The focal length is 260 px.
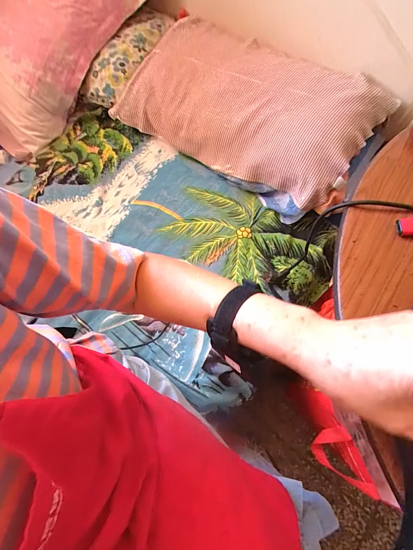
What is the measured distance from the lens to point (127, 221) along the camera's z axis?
0.720 m

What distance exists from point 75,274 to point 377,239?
1.232 feet

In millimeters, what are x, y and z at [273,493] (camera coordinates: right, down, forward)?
(104, 339, 408)

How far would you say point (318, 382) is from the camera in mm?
199

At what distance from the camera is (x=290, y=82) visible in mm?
607

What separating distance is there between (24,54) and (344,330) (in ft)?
3.164

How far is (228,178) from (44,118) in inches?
22.04

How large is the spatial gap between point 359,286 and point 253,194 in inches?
17.68

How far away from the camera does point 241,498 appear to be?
1.179 ft

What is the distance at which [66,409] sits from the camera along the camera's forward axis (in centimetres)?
24.8

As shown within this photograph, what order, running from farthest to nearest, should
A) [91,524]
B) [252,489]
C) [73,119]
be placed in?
1. [73,119]
2. [252,489]
3. [91,524]

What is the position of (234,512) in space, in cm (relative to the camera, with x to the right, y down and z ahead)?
(3.7, 31.0, 34.5)

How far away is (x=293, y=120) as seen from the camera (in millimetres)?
627

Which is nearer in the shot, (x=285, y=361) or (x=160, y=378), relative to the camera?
(x=285, y=361)

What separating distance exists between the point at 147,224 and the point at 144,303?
45.7 cm

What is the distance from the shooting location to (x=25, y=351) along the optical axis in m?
0.234

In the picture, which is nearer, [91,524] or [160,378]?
[91,524]

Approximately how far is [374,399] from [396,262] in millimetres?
239

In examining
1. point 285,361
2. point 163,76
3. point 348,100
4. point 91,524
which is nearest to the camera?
point 285,361

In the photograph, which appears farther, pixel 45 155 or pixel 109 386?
pixel 45 155

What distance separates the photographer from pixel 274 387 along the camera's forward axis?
0.968 metres

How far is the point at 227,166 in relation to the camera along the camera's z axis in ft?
2.323

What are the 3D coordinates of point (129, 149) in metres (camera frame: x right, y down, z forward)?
(-0.230, -0.373, 0.784)
